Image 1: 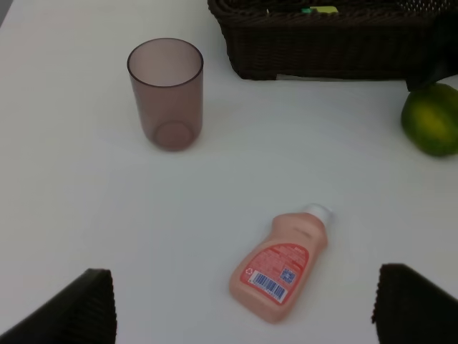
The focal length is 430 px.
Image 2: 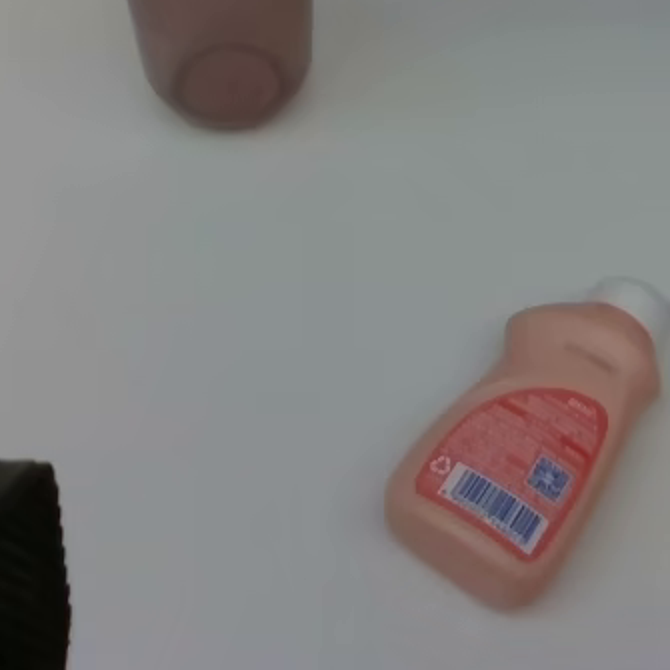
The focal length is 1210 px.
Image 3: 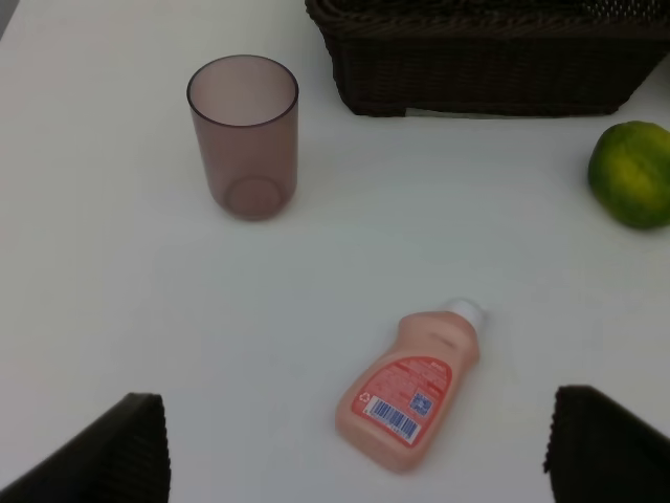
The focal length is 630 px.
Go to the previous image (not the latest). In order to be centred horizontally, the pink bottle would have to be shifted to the left.
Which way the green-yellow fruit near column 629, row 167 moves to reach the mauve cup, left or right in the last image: left.
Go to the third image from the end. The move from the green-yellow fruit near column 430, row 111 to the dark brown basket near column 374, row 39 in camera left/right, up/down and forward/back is 2.0 inches left, 3.2 inches up and 0.9 inches forward.
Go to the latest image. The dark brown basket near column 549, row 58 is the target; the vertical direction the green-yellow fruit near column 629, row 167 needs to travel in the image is up.
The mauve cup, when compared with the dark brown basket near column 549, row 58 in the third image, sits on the left.
